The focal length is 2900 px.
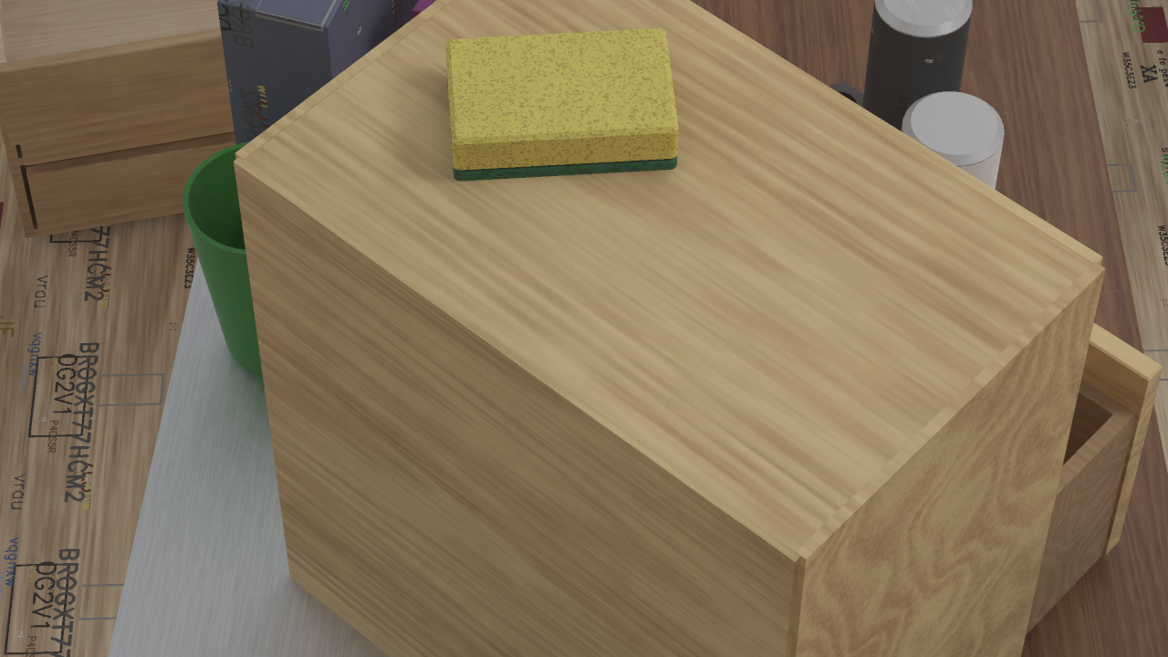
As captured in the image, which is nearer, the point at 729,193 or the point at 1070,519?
the point at 729,193

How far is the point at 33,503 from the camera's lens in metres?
2.55

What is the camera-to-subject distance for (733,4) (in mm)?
1759

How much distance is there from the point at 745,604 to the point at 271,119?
0.48 metres

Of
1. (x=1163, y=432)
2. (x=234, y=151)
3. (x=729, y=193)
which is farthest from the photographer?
(x=1163, y=432)

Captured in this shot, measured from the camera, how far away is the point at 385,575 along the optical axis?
1404mm

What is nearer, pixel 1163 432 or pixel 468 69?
pixel 468 69

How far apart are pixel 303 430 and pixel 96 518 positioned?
3.969ft

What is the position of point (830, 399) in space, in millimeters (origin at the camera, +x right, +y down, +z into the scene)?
(99, 28, 1167)

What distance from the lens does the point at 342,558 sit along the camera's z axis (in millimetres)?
1430

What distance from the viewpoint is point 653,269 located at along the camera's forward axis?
1.21 meters

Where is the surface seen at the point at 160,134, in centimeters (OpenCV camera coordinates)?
(-38.8, -17.7, 265.9)

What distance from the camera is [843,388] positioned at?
1170 mm

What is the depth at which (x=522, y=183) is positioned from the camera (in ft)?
4.07

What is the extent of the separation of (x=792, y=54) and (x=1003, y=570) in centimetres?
48.8

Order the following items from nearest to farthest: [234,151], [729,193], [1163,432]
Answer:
[729,193] < [234,151] < [1163,432]

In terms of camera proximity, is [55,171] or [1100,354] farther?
[55,171]

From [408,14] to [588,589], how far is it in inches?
17.70

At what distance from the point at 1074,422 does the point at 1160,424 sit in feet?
3.96

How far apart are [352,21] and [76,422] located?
3.879 feet

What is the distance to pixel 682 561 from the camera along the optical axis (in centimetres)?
118.2

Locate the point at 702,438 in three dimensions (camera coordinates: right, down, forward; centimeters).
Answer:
(4.7, 4.4, 115.4)

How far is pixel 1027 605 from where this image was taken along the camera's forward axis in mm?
1400
